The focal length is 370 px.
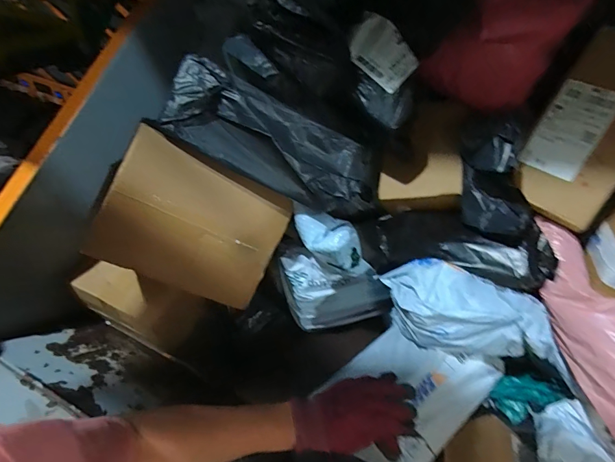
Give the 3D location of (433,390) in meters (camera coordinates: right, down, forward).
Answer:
(0.168, 0.214, 0.499)

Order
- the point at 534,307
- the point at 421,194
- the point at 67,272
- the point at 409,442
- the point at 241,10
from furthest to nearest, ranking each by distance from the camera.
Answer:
the point at 241,10 > the point at 67,272 > the point at 421,194 > the point at 534,307 > the point at 409,442

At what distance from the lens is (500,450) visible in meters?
0.47

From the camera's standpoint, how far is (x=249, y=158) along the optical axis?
21.30 inches

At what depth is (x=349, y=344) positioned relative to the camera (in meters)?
0.75

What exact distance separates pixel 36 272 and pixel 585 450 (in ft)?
2.85

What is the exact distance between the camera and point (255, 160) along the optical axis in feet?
1.78

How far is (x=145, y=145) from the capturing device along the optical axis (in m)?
0.52

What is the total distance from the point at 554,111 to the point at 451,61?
0.544ft

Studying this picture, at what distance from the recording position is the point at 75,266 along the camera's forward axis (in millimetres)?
682

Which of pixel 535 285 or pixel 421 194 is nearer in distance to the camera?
pixel 535 285

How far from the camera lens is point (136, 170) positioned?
52.3 cm

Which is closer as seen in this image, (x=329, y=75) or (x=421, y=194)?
(x=329, y=75)

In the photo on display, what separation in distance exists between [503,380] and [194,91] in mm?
611

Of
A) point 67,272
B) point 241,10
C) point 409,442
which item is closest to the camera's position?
point 409,442

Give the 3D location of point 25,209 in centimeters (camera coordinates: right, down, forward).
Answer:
(-46.3, -3.5, 61.4)

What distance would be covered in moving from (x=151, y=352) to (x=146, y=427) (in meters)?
0.32

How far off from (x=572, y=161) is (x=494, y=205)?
0.381 ft

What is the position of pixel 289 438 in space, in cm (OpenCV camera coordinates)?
(-2.2, 24.2, 43.7)

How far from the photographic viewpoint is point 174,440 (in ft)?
1.32

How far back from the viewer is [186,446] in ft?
1.33

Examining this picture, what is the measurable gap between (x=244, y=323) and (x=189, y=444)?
33.9 centimetres

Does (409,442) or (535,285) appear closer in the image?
(409,442)
